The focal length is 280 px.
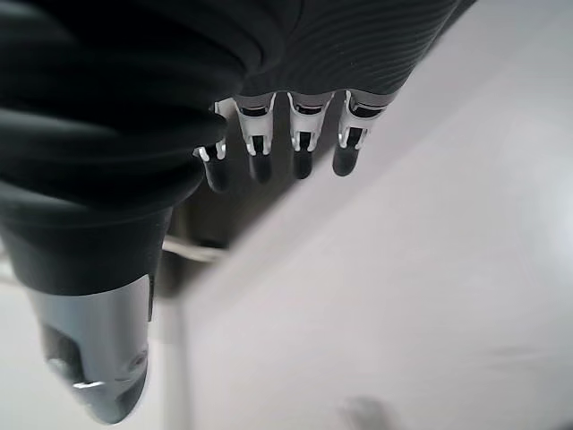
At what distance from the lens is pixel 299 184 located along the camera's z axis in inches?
34.87
